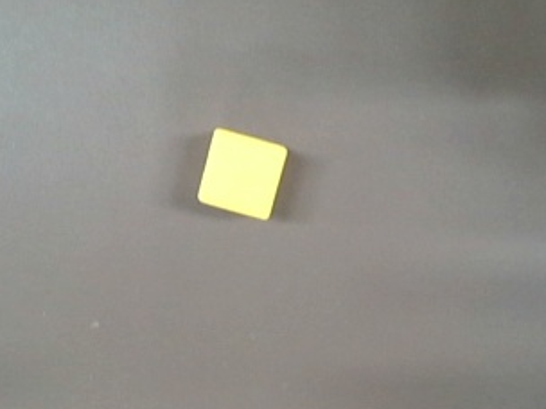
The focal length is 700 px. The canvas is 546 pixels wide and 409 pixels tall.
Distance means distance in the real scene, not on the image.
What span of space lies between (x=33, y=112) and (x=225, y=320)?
0.207 metres

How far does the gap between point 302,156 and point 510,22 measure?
0.562 feet

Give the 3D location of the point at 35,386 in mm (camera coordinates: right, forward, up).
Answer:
(-186, 524, -142)

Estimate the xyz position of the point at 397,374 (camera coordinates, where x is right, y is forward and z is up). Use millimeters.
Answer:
(95, 525, -130)

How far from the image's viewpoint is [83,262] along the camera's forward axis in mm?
517

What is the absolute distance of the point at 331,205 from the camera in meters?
0.515

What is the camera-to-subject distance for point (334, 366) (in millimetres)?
524

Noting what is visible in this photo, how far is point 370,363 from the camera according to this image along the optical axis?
524mm

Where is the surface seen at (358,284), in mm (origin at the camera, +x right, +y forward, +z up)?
(63, 519, -60)

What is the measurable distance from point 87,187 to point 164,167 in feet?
0.194

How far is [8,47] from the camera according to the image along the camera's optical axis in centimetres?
50.4

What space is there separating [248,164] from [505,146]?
0.621 feet

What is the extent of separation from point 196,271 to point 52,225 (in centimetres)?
11.2

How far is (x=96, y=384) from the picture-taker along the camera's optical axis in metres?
0.524

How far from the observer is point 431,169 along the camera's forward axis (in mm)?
513

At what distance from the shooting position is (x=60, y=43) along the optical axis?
0.504m

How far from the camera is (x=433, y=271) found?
51.9 centimetres

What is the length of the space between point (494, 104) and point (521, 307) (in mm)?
151
